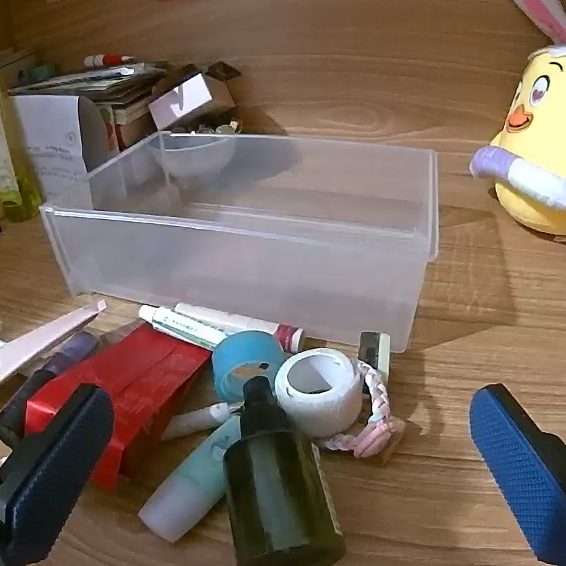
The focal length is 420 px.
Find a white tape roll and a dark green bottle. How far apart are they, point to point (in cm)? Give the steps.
White tape roll: pixel (319, 386), depth ≈ 19.5 cm
Dark green bottle: pixel (284, 525), depth ≈ 12.4 cm
Offset across the image ≈ 3.5 cm
Depth offset = 19.5 - 12.4 = 7.1 cm
Straight-line distance = sqrt(offset across the image^2 + depth offset^2) = sqrt(3.5^2 + 7.1^2) = 7.9 cm
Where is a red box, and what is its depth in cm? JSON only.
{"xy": [151, 367], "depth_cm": 21.0}
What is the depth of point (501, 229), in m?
0.356
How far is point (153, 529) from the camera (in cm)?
15.0
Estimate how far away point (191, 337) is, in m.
0.241
